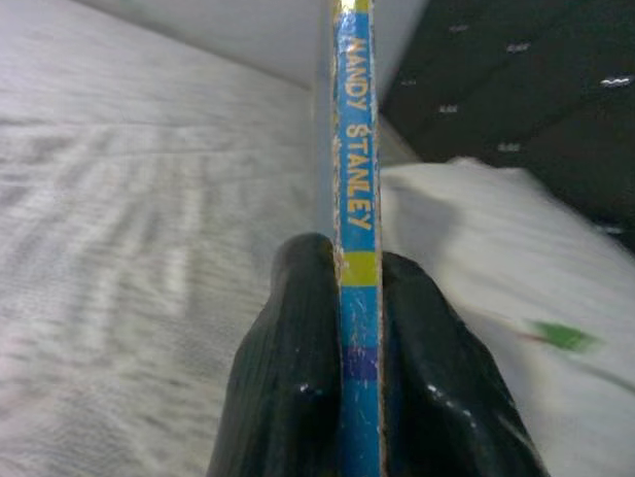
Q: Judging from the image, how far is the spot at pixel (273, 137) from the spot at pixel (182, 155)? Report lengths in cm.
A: 27.3
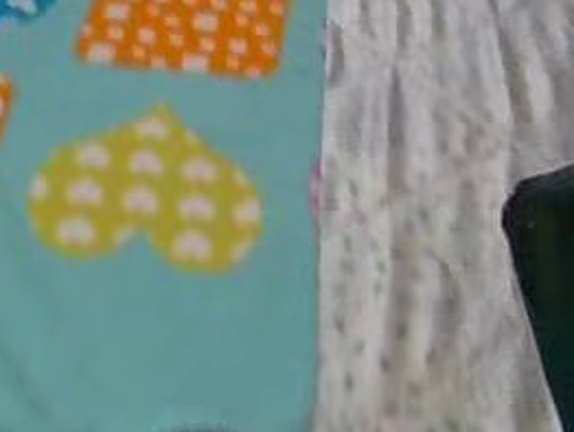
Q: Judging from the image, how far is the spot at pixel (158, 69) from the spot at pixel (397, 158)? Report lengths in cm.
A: 16.5
